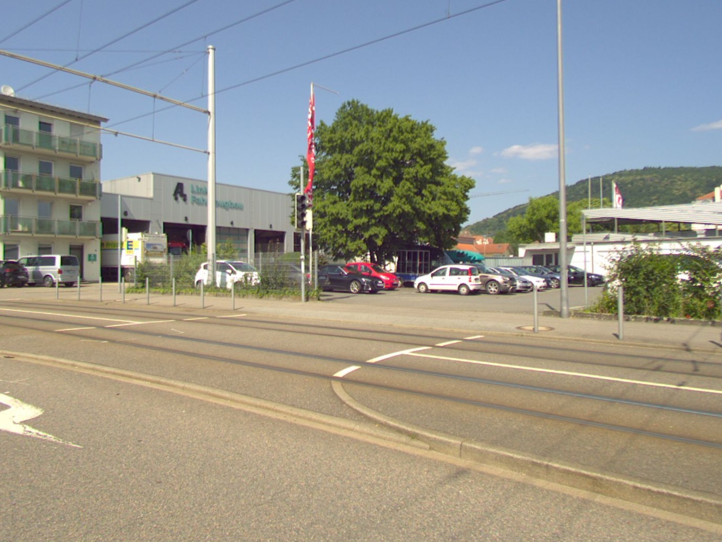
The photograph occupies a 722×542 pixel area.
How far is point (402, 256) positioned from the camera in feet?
126

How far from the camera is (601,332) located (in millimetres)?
11192

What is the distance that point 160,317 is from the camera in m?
14.7

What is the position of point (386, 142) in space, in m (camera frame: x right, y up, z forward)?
(1.54, 7.72, 34.00)

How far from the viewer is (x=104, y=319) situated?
13.5m

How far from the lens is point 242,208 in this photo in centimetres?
5108

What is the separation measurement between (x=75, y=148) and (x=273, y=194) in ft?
71.6

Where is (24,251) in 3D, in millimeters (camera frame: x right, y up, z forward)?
(-22094, 1194, 33980)

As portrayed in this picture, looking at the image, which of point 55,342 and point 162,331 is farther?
point 162,331

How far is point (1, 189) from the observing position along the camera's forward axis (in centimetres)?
3187

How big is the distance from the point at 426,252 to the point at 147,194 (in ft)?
74.9

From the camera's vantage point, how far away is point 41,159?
34.9 metres

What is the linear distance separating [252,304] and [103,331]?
7148mm

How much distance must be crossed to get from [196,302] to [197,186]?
2984 centimetres

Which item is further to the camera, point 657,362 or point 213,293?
point 213,293

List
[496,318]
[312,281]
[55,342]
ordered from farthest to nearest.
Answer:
[312,281] → [496,318] → [55,342]

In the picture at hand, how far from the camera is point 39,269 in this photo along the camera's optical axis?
3119cm

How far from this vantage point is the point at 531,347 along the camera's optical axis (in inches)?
365

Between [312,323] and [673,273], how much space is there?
7982 mm

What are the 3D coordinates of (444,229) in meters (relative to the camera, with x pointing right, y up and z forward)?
(5.49, 2.71, 37.33)

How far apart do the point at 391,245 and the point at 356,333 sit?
25.5m

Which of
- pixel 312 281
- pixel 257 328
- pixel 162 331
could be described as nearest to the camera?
pixel 162 331

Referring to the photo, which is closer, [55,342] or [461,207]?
[55,342]
